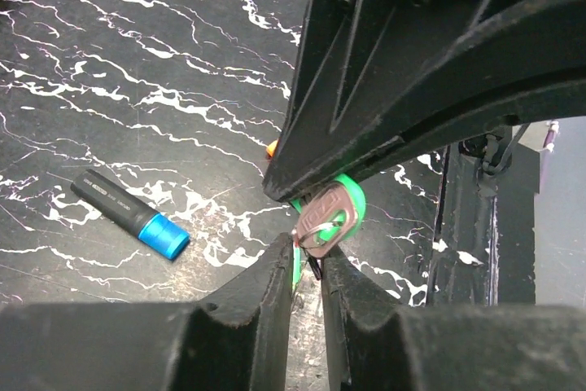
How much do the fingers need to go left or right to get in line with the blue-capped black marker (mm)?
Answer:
Left 154 millimeters.
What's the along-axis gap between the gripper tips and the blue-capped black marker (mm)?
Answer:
Approx. 97 millimeters.
